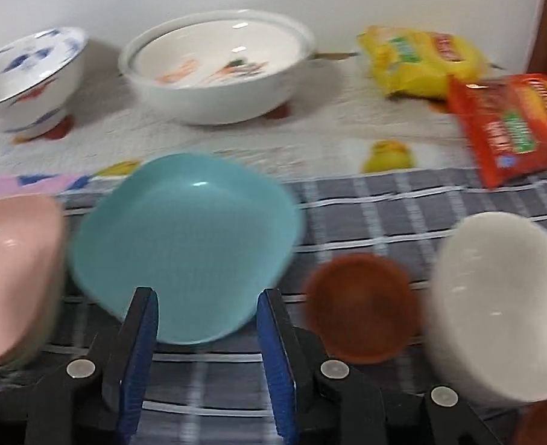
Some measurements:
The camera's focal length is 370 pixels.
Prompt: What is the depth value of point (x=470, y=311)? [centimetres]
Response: 21.3cm, roughly.

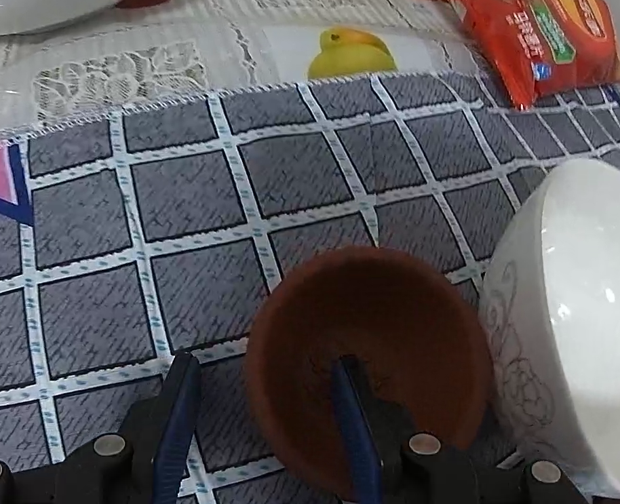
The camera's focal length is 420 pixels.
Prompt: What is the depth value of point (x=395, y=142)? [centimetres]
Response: 18.0cm, roughly.

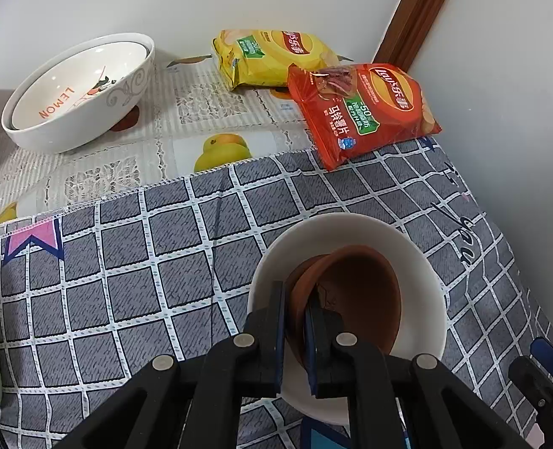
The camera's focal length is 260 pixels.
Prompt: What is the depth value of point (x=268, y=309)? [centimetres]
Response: 9.5cm, roughly.

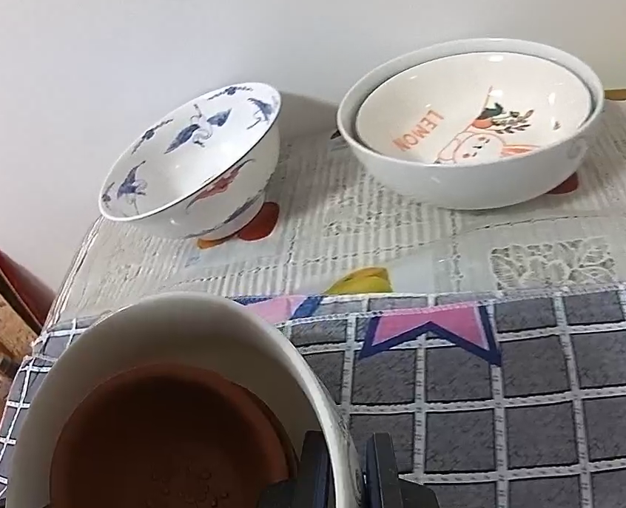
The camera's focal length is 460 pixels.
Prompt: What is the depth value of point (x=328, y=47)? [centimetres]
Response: 40.1cm, roughly.

